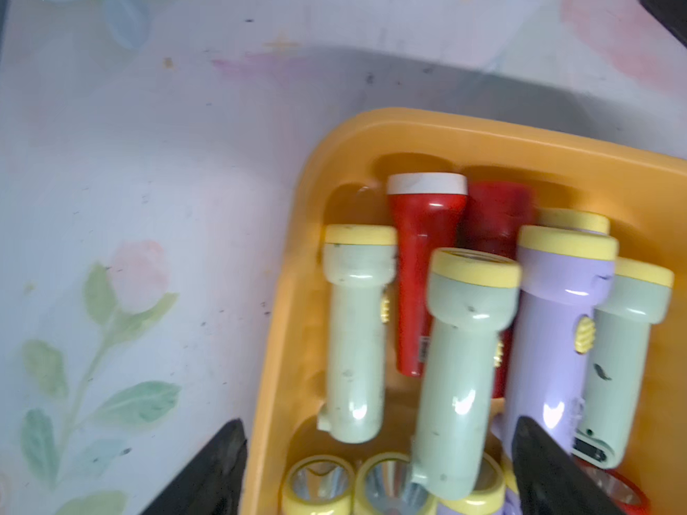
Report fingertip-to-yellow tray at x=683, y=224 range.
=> The straight-line distance between the gripper tips and the yellow tray is 22.3 centimetres.
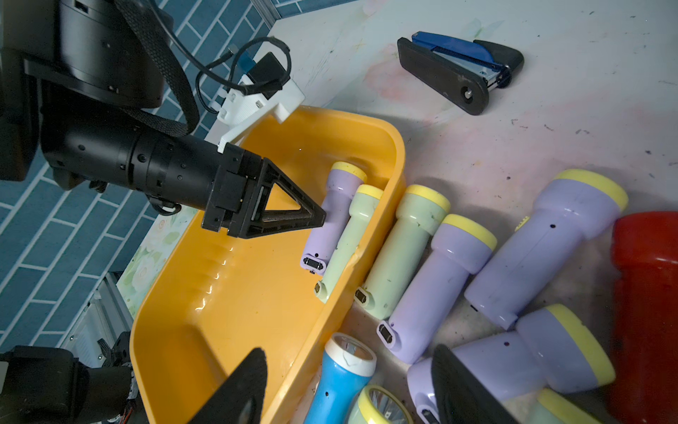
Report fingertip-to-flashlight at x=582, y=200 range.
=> The straight-line distance between the gripper tips and the flashlight at x=582, y=200 is 19.3 centimetres.
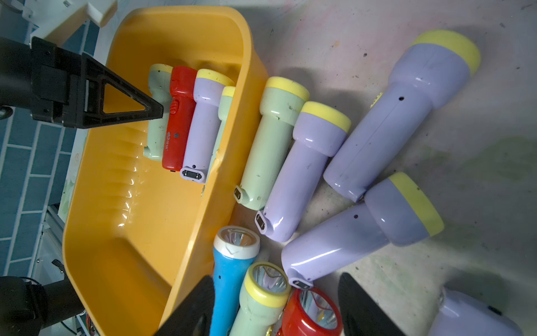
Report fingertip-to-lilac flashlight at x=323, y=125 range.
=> The straight-line distance between the gripper tips and the lilac flashlight at x=323, y=125 is 11.3 centimetres.
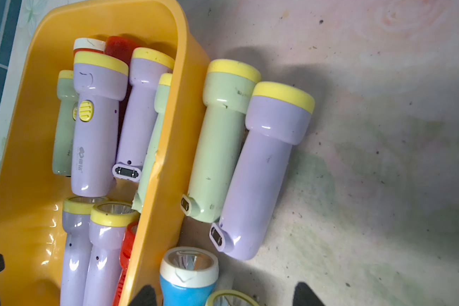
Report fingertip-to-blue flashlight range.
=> The straight-line distance between the gripper tips and the blue flashlight is 9.6 centimetres.
